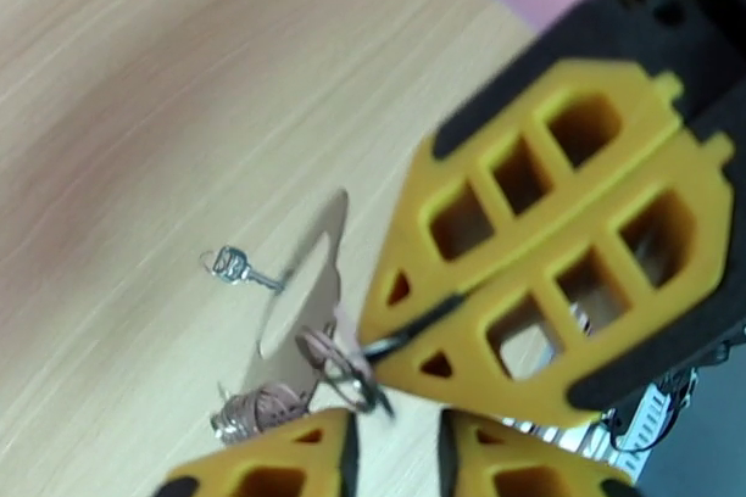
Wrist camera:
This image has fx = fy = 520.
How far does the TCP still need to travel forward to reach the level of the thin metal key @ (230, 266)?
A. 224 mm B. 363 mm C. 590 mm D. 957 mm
A. 224 mm
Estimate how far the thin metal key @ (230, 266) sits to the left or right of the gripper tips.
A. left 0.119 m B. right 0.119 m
A. left 0.119 m
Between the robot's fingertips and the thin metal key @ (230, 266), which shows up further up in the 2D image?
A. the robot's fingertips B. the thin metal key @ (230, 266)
B. the thin metal key @ (230, 266)
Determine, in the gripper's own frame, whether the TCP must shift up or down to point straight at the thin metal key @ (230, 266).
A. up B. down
B. down
